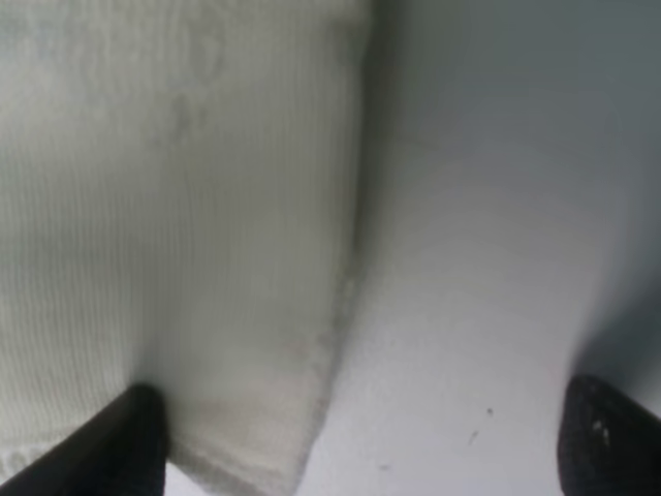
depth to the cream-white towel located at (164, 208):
10.7 cm
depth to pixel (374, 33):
9.6 cm
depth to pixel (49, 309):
11.5 cm
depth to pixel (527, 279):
11.0 cm
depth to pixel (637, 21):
9.4 cm
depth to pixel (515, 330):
11.4 cm
